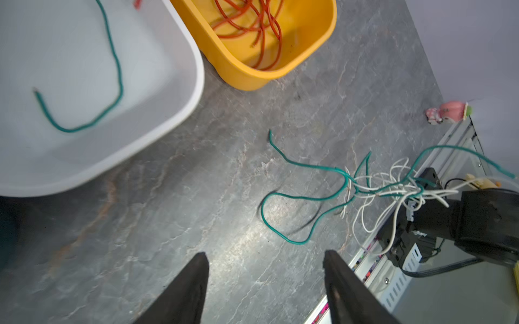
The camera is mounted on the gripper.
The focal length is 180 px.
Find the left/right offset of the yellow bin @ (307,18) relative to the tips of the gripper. 2.5 in to the right or so.
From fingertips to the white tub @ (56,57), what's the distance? 9.5 in away.
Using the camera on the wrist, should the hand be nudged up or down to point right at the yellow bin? The gripper should go up.
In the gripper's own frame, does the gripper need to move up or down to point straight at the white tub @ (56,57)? Move the gripper up.
